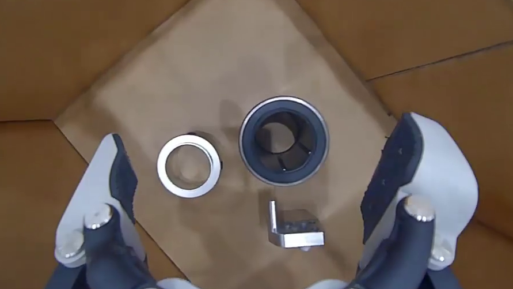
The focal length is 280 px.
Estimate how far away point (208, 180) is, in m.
0.212
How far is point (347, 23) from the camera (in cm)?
17.0
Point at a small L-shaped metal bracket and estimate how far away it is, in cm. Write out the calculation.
Position in the image: (293, 226)
Opposite edges: (269, 224), (319, 224)
Span in pixels = 319 - 269 = 50 px
True span ≈ 3.9 cm
Depth = focal length * true span / span in pixels = 280 * 3.9 / 50 = 21.8 cm
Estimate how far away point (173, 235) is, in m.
0.225
